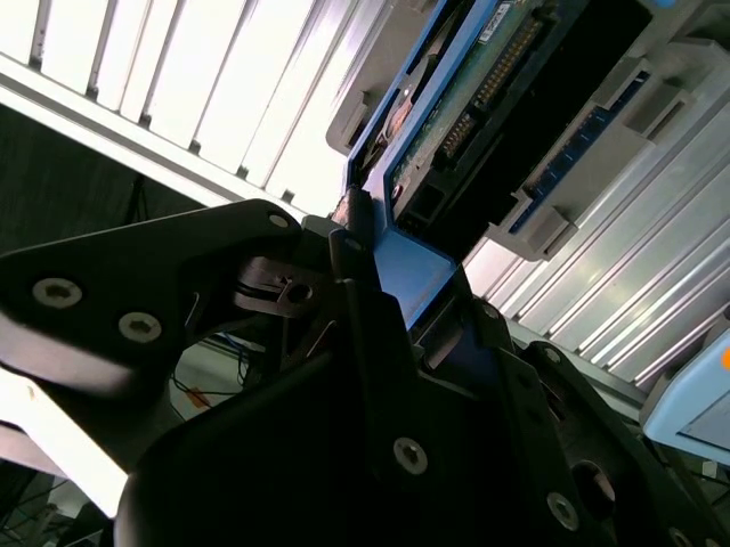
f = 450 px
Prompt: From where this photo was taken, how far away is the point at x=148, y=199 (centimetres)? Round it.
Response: I'd estimate 120 cm.

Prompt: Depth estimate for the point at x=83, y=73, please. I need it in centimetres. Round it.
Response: Depth: 32 cm.

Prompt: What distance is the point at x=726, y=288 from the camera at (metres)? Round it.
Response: Roughly 0.40 m from the viewpoint.

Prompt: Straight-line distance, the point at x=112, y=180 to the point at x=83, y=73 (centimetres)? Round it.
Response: About 100 cm.

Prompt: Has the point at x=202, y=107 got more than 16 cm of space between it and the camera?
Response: Yes

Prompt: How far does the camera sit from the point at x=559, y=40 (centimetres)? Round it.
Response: Roughly 12 cm.

